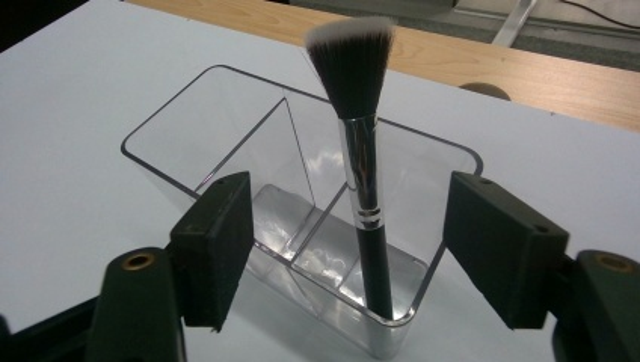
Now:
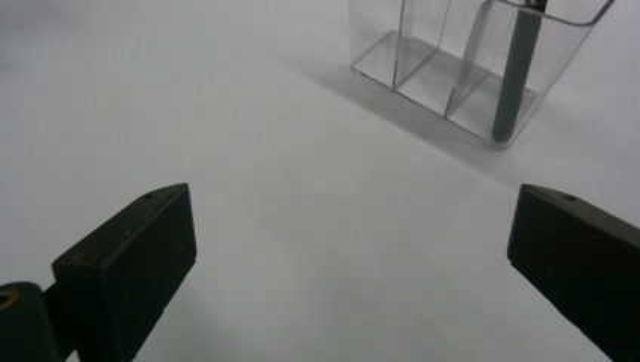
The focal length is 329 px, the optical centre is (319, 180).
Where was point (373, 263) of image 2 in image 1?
out of view
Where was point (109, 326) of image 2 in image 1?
on the gripper
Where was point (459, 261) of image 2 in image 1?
out of view
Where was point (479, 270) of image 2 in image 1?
out of view
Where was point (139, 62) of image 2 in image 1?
out of view
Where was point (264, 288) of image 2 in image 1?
out of view
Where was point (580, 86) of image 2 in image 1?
hidden
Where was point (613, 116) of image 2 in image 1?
hidden
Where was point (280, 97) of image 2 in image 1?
hidden
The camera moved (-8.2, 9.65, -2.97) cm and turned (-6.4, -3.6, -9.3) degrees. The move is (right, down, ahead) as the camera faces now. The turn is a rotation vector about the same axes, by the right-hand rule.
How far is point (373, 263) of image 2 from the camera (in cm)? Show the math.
Same point in image 1: out of view, so can't triangulate
Estimated depth ~ 17.8 cm
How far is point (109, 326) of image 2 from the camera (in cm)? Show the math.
Same point in image 1: it moves with the camera, so can't triangulate
Estimated depth ~ 5.9 cm
